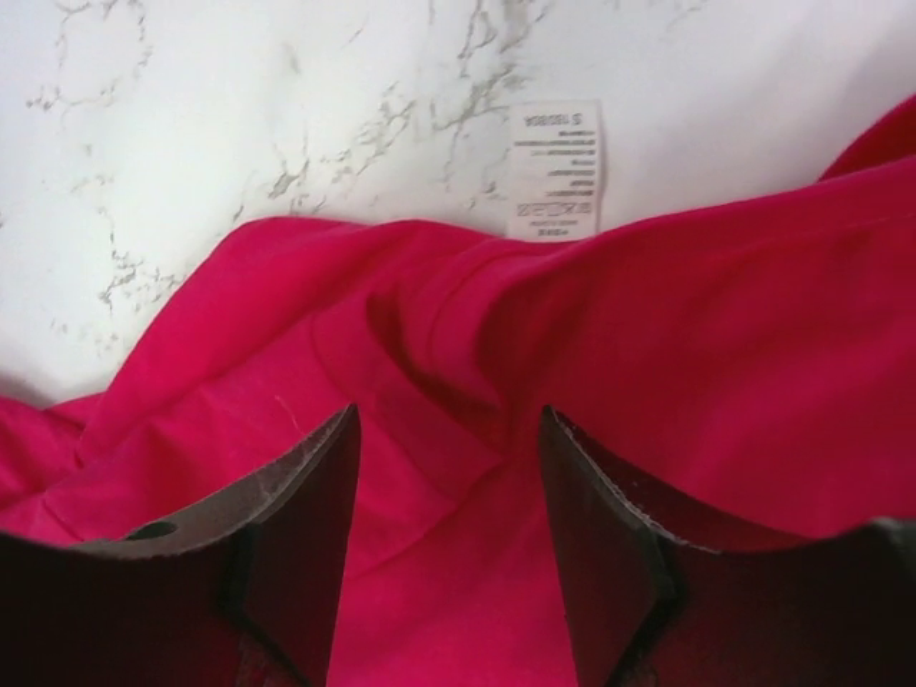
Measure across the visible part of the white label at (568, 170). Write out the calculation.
Real size ≈ 2.7 cm
Opposite edges: (510, 169), (606, 172)
Size in pixels = √((606 - 510)² + (172 - 169)²) = 96 px
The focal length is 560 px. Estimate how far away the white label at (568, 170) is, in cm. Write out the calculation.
Distance from the camera = focal length × real size / size in pixels = 560 × 2.7 / 96 = 15.8 cm
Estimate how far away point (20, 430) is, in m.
0.24
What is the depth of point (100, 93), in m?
0.21
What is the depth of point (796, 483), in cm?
12.6
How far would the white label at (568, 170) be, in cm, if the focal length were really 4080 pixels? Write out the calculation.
Distance from the camera = focal length × real size / size in pixels = 4080 × 2.7 / 96 = 114.8 cm
